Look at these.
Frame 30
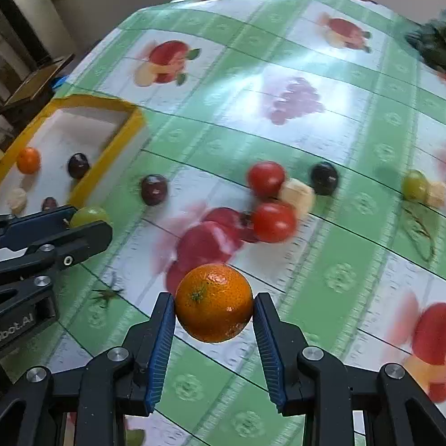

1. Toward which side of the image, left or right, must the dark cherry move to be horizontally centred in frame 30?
right
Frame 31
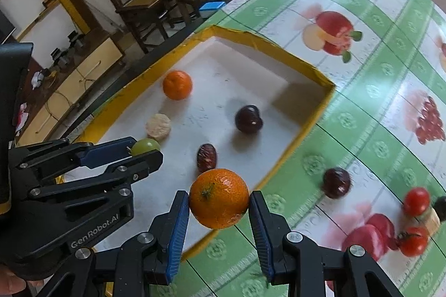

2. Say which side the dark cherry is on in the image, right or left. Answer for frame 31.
right
